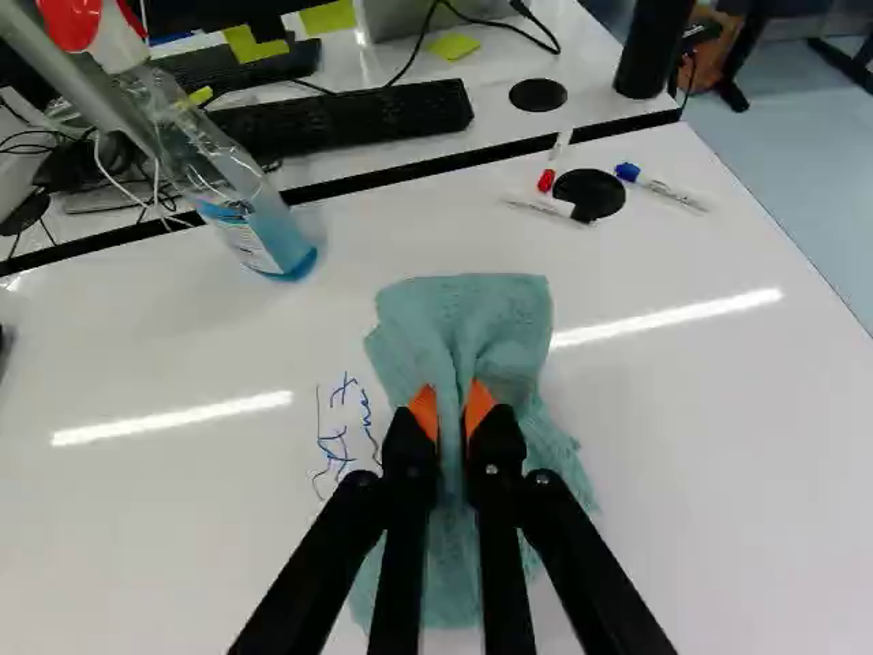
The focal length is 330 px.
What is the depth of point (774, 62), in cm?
182.7
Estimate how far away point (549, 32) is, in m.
0.57
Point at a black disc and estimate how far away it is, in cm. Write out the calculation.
Position in the image: (538, 94)
Opposite edges: (509, 94), (566, 94)
Span in pixels = 566 - 509 = 57 px
Actual span ≈ 8.8 cm
Depth = focal length · actual span / span in pixels = 330 · 8.8 / 57 = 50.9 cm
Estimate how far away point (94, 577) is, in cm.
26.5
